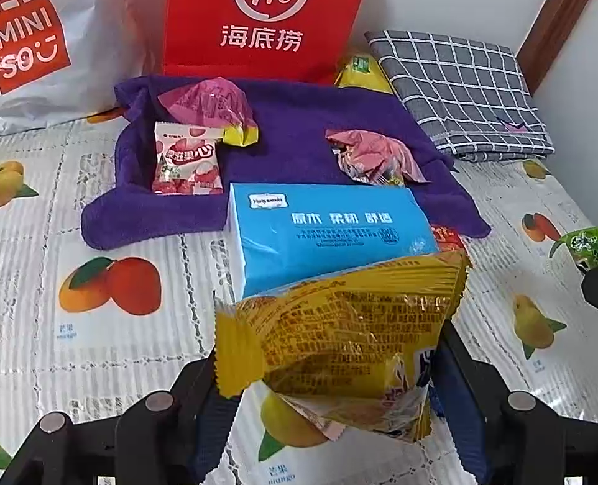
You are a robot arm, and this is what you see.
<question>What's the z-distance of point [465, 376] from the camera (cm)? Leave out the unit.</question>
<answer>8.0</answer>
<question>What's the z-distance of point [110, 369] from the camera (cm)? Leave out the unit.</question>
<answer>22.6</answer>
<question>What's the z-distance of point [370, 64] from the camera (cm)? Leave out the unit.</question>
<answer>50.5</answer>
